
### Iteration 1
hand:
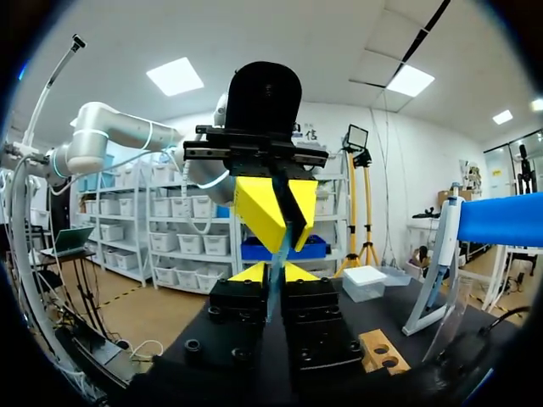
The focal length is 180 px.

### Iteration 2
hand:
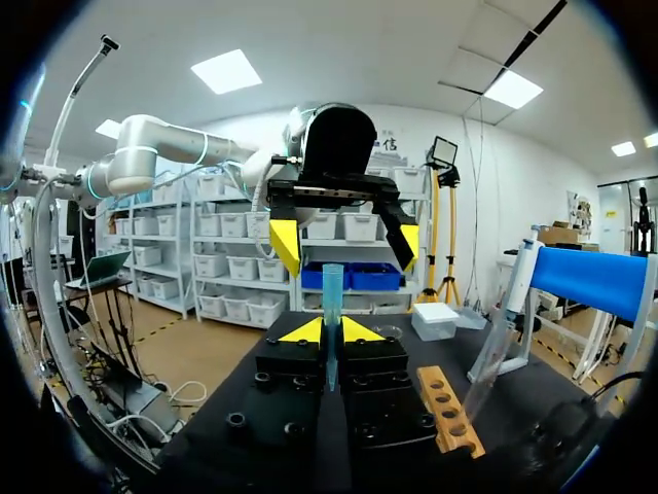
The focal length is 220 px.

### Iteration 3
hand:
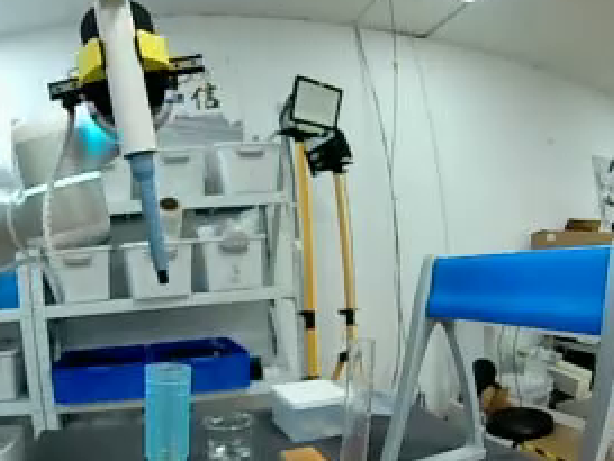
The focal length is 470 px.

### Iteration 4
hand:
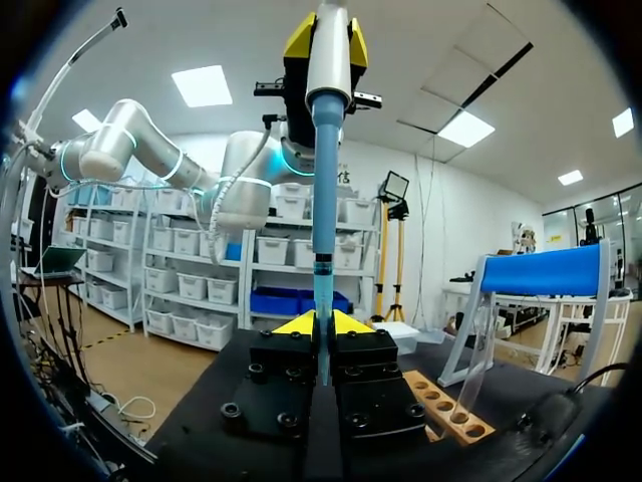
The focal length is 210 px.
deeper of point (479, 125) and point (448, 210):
point (448, 210)
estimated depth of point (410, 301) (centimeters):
241
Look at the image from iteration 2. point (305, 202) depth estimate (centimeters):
21
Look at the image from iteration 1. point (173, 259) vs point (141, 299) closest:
point (141, 299)
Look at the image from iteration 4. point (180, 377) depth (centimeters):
107
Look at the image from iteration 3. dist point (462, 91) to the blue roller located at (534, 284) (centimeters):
329
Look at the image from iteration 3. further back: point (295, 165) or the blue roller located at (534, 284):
point (295, 165)
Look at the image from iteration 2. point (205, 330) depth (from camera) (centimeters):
183
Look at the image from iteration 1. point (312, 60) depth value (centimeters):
153
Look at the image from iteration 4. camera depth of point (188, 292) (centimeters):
165
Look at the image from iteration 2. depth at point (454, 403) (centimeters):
17
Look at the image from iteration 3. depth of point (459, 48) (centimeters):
341
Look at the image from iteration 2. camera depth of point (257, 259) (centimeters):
197
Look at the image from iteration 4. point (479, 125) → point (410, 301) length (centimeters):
234
